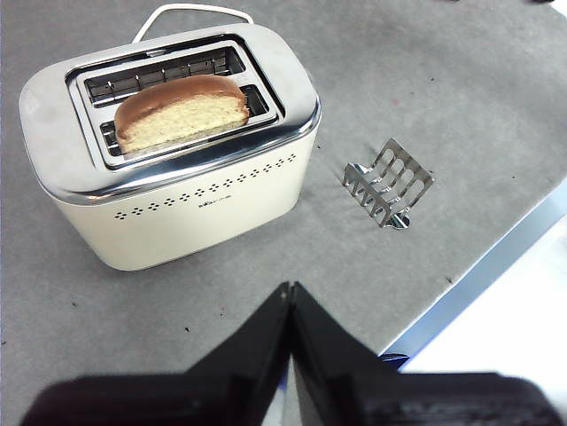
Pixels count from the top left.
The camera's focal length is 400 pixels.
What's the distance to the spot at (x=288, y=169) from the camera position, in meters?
Roughly 0.398 meters from the viewpoint.
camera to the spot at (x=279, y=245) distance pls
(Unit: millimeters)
Maybe 497 millimeters.
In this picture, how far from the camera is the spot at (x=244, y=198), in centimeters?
Around 40.0 centimeters.
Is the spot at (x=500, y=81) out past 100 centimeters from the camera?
No.
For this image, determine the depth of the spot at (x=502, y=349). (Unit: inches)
About 18.8 inches from the camera.
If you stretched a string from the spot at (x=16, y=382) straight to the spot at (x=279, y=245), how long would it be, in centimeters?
Around 30.4 centimeters, point to point.
